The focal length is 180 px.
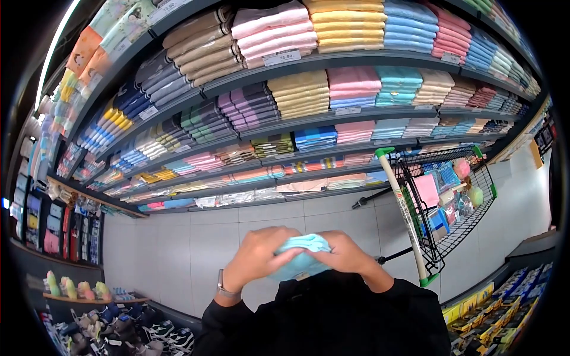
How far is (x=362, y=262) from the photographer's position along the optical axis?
0.287 meters

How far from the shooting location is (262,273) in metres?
0.276

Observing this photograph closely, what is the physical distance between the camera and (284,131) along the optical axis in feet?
2.619

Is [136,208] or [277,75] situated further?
[136,208]

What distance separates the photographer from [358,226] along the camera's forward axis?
144.5 cm

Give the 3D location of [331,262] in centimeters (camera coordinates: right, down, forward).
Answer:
(8.1, 13.0, 28.0)

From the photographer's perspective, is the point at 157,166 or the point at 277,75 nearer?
the point at 277,75

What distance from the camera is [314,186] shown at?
1345 mm

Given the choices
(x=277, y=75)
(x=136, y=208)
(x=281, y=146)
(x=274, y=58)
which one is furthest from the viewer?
(x=136, y=208)

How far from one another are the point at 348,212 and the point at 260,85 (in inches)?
49.42

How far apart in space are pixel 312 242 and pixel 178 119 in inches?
27.85

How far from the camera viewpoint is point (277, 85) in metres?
0.528

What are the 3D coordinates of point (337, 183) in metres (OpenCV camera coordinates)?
(0.396, -0.008, 1.317)

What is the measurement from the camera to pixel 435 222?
29.00 inches

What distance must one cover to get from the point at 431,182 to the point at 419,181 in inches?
3.11

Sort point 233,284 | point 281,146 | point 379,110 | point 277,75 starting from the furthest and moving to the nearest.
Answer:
point 281,146 > point 379,110 > point 277,75 > point 233,284

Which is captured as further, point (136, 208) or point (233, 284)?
point (136, 208)

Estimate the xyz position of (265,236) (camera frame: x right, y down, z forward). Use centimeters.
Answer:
(-2.8, 8.0, 27.8)

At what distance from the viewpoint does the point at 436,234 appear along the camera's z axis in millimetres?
719

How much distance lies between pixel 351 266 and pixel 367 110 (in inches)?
24.36

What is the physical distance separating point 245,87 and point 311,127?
0.370m

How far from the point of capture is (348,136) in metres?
0.840

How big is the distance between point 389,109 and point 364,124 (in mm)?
160
